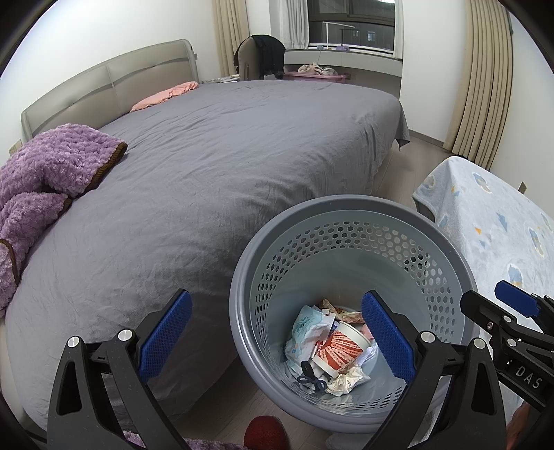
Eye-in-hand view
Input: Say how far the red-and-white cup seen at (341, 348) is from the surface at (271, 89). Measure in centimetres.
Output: It comes to 110.6 cm.
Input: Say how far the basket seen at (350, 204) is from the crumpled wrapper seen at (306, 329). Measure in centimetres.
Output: It comes to 20.6 cm.
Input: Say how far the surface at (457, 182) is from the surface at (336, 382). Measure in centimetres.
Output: It comes to 44.8 cm.
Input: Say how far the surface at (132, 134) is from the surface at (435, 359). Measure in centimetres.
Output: It comes to 96.9 cm.
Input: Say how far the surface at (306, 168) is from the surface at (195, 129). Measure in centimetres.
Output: It comes to 33.7 cm.
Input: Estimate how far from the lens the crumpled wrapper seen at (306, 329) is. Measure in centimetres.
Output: Looks like 31.7 cm.
